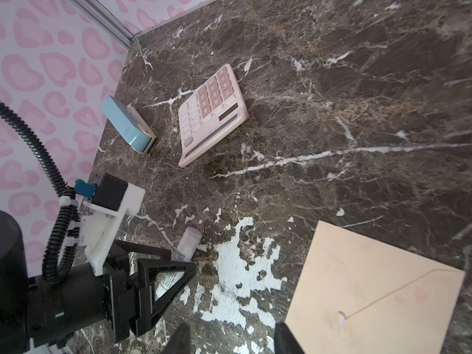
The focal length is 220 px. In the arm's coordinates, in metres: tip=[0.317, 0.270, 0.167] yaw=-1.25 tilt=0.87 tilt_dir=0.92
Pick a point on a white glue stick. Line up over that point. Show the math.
White glue stick: pixel (190, 239)
Spot straight below the gripper: (313, 274)
Gap right in the image: about -0.162 m
Gap up in the image: about 0.035 m
Image right, in the arm's axes = (cos(yaw), sin(yaw)) = (cos(-1.25), sin(-1.25)) = (0.315, -0.949)
Image up, in the arm's axes = (-sin(yaw), cos(yaw)) = (0.949, 0.315)
Move = gap right * image right + gap up * image up = -0.162 * (0.315, -0.949) + 0.035 * (0.949, 0.315) = (-0.018, 0.165) m
New position = tip + move = (0.317, 0.270) + (-0.018, 0.165) = (0.299, 0.435) m
Length of the move = sqrt((-0.018)^2 + 0.165^2) = 0.166 m
Lined up before the move (within 0.02 m)? 0.166 >= 0.02, so no
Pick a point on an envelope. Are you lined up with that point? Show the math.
Envelope: pixel (372, 306)
Spot straight below the gripper: (313, 274)
Gap right in the image: about 0.048 m
Gap up in the image: about -0.023 m
Image right, in the arm's axes = (cos(yaw), sin(yaw)) = (cos(-1.25), sin(-1.25)) = (0.315, -0.949)
Image up, in the arm's axes = (-sin(yaw), cos(yaw)) = (0.949, 0.315)
Move = gap right * image right + gap up * image up = 0.048 * (0.315, -0.949) + (-0.023) * (0.949, 0.315) = (-0.007, -0.053) m
New position = tip + move = (0.317, 0.270) + (-0.007, -0.053) = (0.310, 0.217) m
Length of the move = sqrt((-0.007)^2 + (-0.053)^2) = 0.053 m
Lined up (within 0.02 m)? 0.053 >= 0.02, so no
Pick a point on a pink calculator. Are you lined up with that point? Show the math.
Pink calculator: pixel (214, 111)
Spot straight below the gripper: (313, 274)
Gap right in the image: about -0.123 m
Gap up in the image: about 0.211 m
Image right, in the arm's axes = (cos(yaw), sin(yaw)) = (cos(-1.25), sin(-1.25)) = (0.315, -0.949)
Image up, in the arm's axes = (-sin(yaw), cos(yaw)) = (0.949, 0.315)
Move = gap right * image right + gap up * image up = -0.123 * (0.315, -0.949) + 0.211 * (0.949, 0.315) = (0.161, 0.183) m
New position = tip + move = (0.317, 0.270) + (0.161, 0.183) = (0.478, 0.453) m
Length of the move = sqrt(0.161^2 + 0.183^2) = 0.244 m
Lined up (within 0.02 m)? 0.244 >= 0.02, so no
